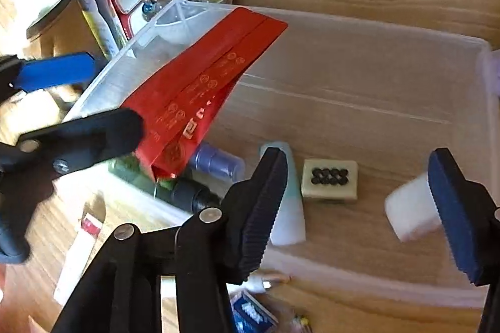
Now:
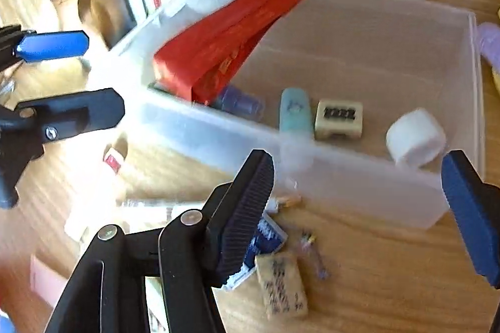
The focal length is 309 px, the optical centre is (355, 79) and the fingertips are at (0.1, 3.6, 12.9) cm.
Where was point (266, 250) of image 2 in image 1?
out of view
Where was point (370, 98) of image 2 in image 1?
[365, 152]
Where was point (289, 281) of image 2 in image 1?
out of view
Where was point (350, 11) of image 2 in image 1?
[339, 45]
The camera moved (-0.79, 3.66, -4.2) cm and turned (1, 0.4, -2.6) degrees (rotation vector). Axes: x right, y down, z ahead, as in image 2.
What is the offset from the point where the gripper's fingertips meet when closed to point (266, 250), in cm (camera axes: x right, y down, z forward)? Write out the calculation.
Match in image 1: out of view, so can't triangulate
Depth by eye ≈ 15.7 cm
Right of the camera ≈ -5.3 cm
Down from the camera ≈ 10.2 cm
From the fingertips = (right, down, depth) - fingertips = (-5.3, 10.2, 15.7) - (0.1, 3.6, 12.9) = (-5.4, 6.6, 2.8) cm
Is that point where the fingertips would close? no
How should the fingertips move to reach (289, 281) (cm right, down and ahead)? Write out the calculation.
Match in image 1: out of view, so can't triangulate
Depth by eye ≈ 14.0 cm
Right of the camera ≈ -3.6 cm
Down from the camera ≈ 11.2 cm
From the fingertips = (right, down, depth) - fingertips = (-3.6, 11.2, 14.0) - (0.1, 3.6, 12.9) = (-3.7, 7.6, 1.1) cm
Is that point where the fingertips would close? no
